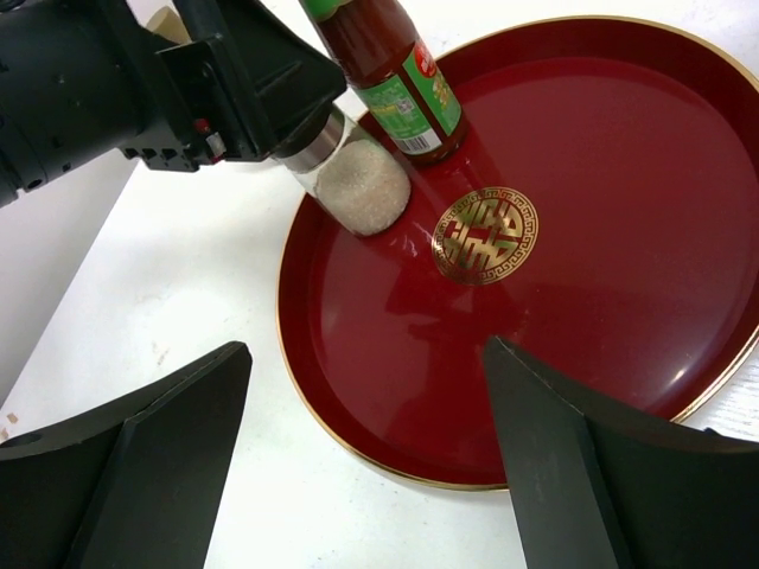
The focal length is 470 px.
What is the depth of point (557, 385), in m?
0.10
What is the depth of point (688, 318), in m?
0.21
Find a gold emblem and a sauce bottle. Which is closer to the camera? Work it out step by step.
Gold emblem: at (486, 234), depth ≈ 29.2 cm
Sauce bottle: at (370, 36), depth ≈ 25.5 cm
Comparison: 25.5 < 29.2
Answer: sauce bottle
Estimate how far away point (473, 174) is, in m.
0.32
